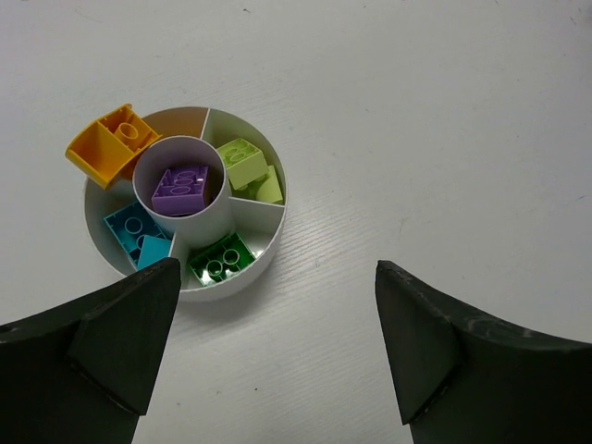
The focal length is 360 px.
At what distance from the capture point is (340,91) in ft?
1.362

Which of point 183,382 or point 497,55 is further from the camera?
point 497,55

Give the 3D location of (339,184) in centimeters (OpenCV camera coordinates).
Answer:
(5.3, -4.2, 37.6)

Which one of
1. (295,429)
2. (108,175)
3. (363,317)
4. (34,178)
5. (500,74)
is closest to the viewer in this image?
(108,175)

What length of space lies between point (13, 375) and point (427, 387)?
89 mm

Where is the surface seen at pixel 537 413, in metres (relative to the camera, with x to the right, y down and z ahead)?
(0.039, 0.029, 0.056)

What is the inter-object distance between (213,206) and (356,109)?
243 millimetres

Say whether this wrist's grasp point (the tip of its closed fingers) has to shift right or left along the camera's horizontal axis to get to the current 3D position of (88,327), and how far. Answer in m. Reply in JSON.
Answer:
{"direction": "left", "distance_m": 0.041}

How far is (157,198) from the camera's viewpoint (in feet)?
0.729

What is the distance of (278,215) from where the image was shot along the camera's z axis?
277mm

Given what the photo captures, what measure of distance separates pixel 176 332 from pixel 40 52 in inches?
13.97

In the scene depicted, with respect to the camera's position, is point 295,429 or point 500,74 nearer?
point 295,429

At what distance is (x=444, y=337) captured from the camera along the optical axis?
0.270ft

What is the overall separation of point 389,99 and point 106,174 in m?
0.317

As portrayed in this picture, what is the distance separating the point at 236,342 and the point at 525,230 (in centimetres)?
31.2

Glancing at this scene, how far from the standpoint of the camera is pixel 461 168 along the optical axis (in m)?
0.391

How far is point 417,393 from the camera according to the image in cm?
10.0

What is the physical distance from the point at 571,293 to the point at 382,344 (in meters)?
0.199

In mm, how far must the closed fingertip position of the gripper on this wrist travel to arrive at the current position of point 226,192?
114

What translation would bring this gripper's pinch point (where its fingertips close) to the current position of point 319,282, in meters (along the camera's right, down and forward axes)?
(0.034, 0.037, 0.192)

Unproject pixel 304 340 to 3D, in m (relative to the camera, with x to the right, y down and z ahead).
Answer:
(0.014, 0.103, 0.324)

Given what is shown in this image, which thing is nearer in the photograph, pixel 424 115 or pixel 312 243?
pixel 312 243

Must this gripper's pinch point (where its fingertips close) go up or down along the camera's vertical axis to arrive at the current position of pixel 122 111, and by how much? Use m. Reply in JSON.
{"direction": "up", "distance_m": 0.094}

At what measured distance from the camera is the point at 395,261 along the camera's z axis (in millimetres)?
353

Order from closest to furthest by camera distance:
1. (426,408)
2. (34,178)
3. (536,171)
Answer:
1. (426,408)
2. (34,178)
3. (536,171)

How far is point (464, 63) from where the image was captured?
17.32 inches

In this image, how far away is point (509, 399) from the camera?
0.060 metres
